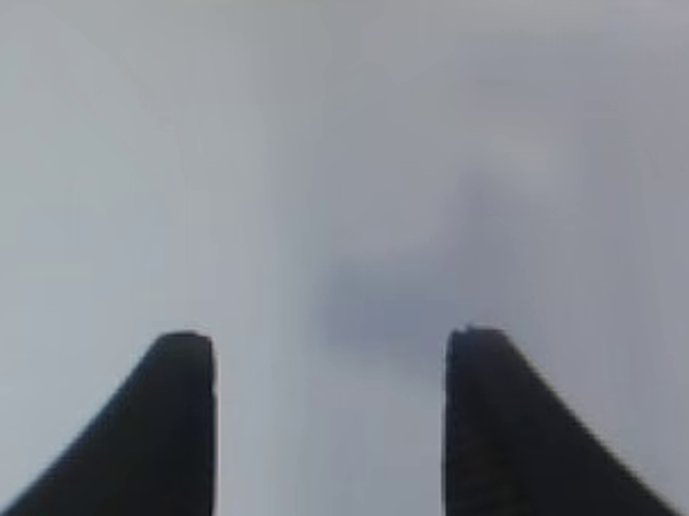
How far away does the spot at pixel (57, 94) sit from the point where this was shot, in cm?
36.5
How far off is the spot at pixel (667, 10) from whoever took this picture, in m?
0.413
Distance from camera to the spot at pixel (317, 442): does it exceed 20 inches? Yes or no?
no
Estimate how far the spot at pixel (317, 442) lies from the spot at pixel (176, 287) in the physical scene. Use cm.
6.5
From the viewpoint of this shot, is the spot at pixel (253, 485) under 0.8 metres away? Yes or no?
yes
